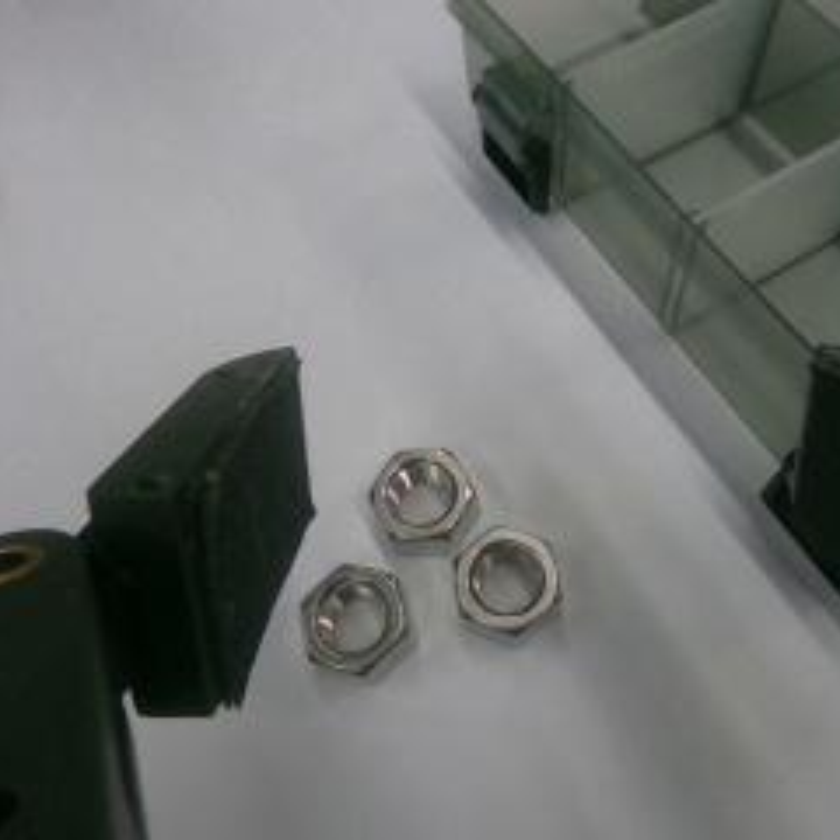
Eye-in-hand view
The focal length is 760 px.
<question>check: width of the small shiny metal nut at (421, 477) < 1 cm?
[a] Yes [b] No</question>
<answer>[b]</answer>
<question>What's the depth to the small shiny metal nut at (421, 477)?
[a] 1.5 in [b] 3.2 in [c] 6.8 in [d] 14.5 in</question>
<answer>[c]</answer>
